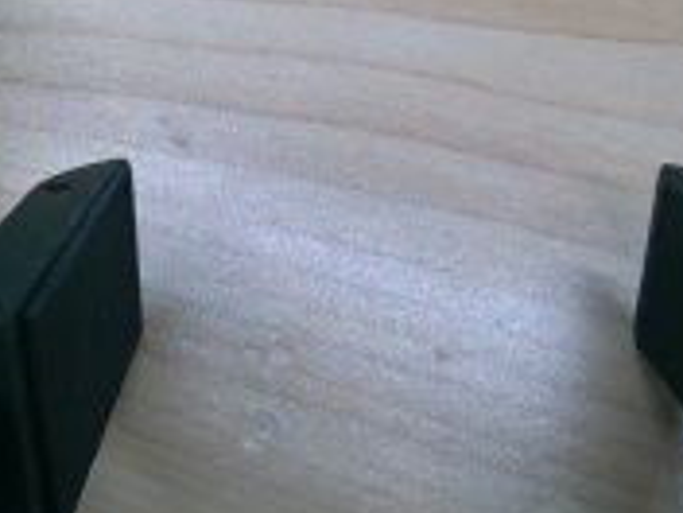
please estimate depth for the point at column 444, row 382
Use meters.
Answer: 0.107 meters
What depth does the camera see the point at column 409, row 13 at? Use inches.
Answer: 5.1 inches
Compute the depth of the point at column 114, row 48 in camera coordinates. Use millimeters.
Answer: 126 millimeters
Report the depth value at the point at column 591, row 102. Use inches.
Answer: 4.9 inches
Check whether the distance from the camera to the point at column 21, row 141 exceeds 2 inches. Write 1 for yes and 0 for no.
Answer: 1
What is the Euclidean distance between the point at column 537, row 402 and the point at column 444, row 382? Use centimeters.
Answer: 1.2 centimeters
